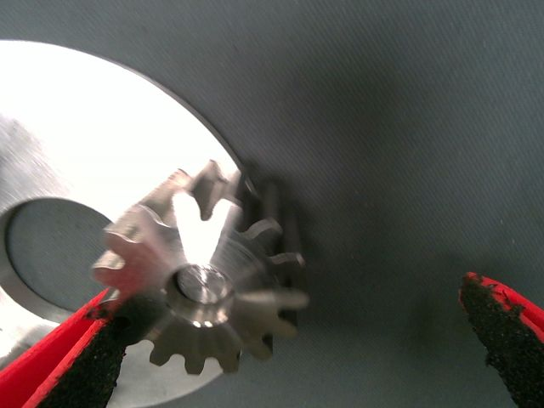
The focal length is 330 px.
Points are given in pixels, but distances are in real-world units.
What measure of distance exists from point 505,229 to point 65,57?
5.95 inches

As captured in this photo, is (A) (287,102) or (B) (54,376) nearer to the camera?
(B) (54,376)

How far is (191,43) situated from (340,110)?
1.87 inches

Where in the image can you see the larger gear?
[205,280]

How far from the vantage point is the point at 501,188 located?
112mm

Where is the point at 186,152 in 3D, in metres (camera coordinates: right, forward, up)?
(-0.027, 0.097, 0.014)

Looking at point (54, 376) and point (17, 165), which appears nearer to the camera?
point (54, 376)

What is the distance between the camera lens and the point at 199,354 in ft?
0.271

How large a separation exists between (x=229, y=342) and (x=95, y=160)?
0.065 metres

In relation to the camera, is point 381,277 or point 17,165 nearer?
point 17,165

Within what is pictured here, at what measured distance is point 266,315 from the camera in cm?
7.7

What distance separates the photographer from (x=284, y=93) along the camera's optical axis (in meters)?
0.098

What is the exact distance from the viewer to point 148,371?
0.430 ft

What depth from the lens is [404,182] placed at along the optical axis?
110 mm

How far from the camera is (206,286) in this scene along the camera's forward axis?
0.079 meters

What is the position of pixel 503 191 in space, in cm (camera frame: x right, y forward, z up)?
(7.9, 11.2, 0.3)

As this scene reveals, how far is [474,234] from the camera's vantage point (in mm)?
118

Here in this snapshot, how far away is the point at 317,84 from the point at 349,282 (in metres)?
0.073
